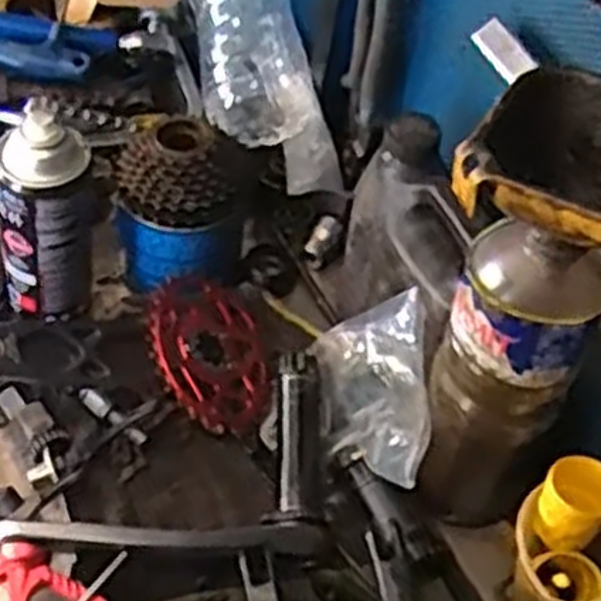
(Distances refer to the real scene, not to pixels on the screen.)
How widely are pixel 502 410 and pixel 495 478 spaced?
0.362 ft

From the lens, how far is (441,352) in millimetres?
622

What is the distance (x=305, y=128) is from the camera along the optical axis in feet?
2.724

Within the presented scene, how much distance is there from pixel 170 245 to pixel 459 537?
0.931 feet

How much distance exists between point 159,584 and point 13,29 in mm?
467

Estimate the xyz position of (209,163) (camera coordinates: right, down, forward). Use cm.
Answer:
(-6.6, -9.7, 71.6)

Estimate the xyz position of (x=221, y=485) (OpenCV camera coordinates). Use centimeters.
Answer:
(-5.5, 12.8, 69.8)

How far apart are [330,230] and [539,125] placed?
31.6 centimetres

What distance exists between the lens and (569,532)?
60.1cm

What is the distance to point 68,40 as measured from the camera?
81.7cm

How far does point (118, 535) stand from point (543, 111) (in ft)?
1.098

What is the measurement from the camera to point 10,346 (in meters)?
0.620

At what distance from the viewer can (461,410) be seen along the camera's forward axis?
61.5 centimetres

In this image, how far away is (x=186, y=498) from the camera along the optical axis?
69.4 centimetres

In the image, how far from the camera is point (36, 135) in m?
0.640

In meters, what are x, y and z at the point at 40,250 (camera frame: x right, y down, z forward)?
(-0.181, -0.035, 0.689)

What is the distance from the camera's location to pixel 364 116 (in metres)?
0.783

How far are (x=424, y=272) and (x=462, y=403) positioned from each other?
8.5 cm
